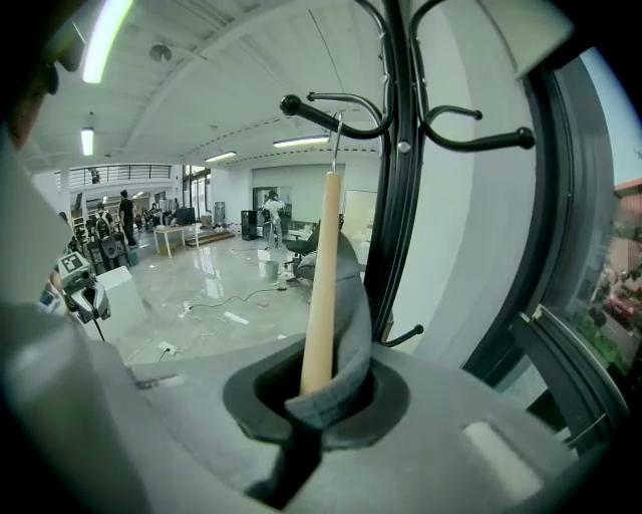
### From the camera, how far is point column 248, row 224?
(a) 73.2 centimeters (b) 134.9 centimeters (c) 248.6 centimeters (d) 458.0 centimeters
(d) 458.0 centimeters

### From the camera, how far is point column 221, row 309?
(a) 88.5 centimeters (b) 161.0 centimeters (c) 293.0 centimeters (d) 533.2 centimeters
(b) 161.0 centimeters

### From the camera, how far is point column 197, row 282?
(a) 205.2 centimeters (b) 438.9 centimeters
(a) 205.2 centimeters

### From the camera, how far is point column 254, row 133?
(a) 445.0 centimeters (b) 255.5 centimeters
(b) 255.5 centimeters

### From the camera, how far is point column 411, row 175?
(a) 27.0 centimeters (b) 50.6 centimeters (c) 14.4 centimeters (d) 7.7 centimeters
(c) 14.4 centimeters

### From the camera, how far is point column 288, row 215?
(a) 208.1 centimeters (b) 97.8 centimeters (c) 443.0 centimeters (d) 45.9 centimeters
(c) 443.0 centimeters

